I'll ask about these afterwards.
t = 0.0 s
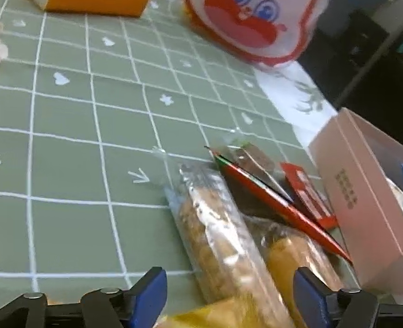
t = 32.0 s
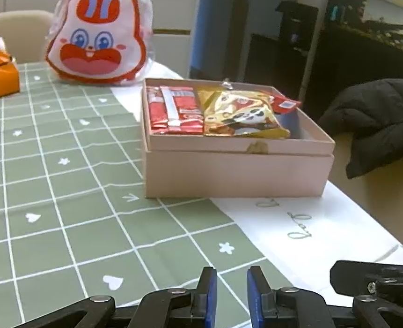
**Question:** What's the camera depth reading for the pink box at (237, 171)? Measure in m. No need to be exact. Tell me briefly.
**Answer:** Approximately 0.35 m.

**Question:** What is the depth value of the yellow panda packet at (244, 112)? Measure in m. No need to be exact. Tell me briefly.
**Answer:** The yellow panda packet at (244, 112) sits about 0.35 m away.

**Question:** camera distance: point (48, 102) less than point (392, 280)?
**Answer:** No

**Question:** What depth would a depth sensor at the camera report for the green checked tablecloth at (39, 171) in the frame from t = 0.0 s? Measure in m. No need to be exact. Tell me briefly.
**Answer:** The depth is 0.20 m.

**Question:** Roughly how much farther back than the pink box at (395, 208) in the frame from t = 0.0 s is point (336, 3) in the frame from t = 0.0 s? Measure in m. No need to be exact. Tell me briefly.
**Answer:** It's 2.26 m deeper.

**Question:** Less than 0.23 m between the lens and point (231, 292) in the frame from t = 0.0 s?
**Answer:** Yes

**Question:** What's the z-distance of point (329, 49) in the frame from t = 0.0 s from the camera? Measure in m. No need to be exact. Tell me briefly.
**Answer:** 2.12 m.

